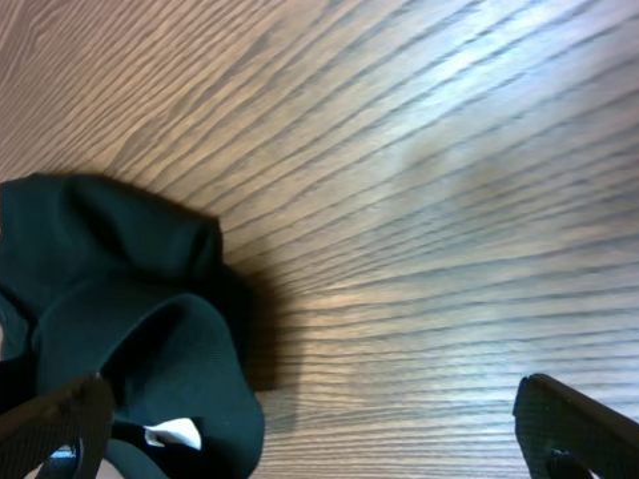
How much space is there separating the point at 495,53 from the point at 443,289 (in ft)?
0.312

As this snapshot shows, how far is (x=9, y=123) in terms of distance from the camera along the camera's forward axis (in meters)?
0.312

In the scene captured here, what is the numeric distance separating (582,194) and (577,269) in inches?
1.11

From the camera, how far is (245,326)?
0.257 meters

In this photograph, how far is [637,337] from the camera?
158 mm

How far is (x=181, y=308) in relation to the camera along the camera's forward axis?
20.8cm

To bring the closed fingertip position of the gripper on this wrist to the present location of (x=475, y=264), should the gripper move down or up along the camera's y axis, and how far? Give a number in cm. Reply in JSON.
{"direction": "up", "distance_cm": 2.4}

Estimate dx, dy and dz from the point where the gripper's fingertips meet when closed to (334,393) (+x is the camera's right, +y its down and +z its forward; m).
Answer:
(0.010, 0.052, 0.148)

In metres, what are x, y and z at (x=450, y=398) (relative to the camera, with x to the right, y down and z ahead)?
(0.063, 0.076, 0.206)

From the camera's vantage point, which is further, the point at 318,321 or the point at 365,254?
the point at 318,321

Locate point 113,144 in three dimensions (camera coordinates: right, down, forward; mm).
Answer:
(-127, -59, 263)

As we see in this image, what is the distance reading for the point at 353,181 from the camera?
0.192 meters

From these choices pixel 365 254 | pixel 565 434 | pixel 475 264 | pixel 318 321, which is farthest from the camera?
pixel 318 321

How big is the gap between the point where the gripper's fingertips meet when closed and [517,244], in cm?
11.2

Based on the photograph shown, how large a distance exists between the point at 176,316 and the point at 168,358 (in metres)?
0.022

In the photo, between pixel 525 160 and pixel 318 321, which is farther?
pixel 318 321

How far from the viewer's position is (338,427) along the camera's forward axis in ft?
0.824

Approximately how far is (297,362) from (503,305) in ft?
0.399

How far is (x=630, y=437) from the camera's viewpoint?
65 mm

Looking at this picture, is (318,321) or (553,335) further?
(318,321)

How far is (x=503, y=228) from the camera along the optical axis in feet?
0.551

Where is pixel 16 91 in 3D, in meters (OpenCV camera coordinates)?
(-0.210, -0.103, 0.293)

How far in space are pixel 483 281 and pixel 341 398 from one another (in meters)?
0.110

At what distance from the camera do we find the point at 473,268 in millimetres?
179

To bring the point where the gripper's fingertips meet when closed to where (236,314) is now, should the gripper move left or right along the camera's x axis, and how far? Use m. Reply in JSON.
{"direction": "left", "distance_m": 0.047}

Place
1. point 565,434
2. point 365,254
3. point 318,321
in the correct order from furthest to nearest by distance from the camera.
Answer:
point 318,321, point 365,254, point 565,434
